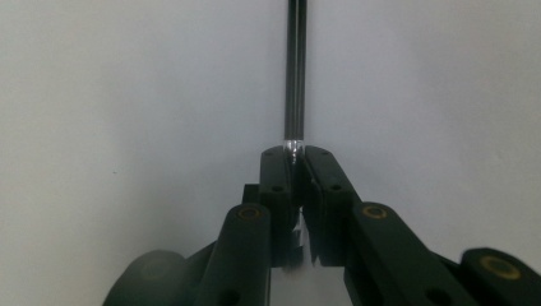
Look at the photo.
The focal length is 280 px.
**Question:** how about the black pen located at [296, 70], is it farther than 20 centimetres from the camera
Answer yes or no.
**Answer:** No

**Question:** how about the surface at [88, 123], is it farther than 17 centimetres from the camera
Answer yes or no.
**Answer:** No

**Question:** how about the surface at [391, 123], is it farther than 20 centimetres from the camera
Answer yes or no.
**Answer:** No

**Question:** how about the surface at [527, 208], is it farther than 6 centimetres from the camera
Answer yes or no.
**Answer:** Yes

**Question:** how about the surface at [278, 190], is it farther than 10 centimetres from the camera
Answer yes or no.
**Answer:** No

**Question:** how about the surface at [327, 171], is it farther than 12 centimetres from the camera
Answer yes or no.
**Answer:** No

